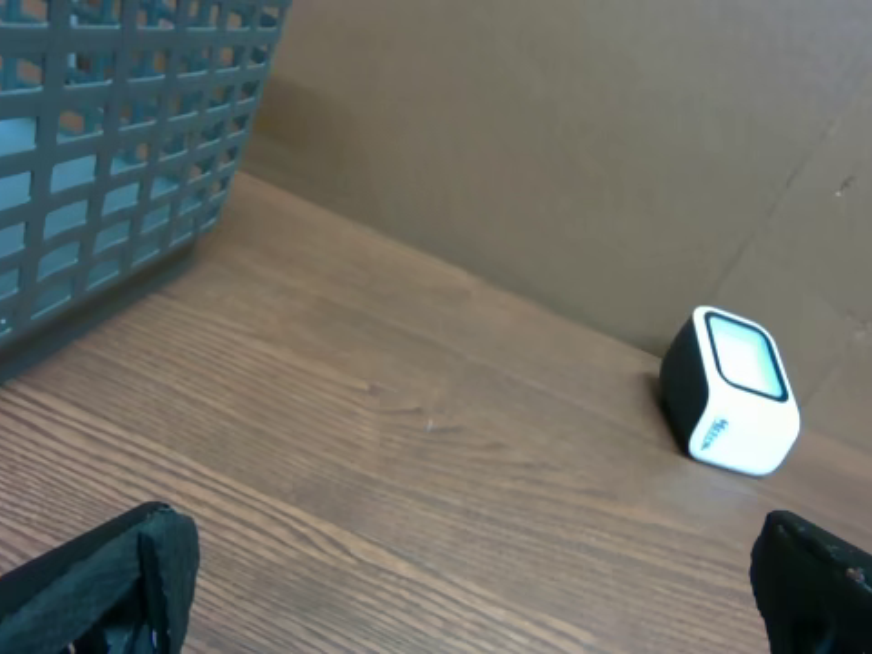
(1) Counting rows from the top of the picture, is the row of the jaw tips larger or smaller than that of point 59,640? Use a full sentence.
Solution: The row number is smaller for the jaw tips.
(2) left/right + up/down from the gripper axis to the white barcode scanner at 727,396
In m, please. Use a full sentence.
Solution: To line the gripper up with the white barcode scanner at 727,396 in its own frame, it should move 0.204 m to the right and 0.180 m down.
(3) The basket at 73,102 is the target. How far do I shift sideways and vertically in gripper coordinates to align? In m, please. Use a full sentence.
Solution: To center the basket at 73,102 on the tool axis, the gripper moves 0.155 m to the left and 0.051 m up.
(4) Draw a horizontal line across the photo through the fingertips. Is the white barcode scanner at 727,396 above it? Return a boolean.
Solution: True.
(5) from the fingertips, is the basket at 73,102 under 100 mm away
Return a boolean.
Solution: false
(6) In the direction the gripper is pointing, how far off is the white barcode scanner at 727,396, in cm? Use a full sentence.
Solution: Measured along the approach axis, the fingertips are short of the white barcode scanner at 727,396 by 32.3 cm.
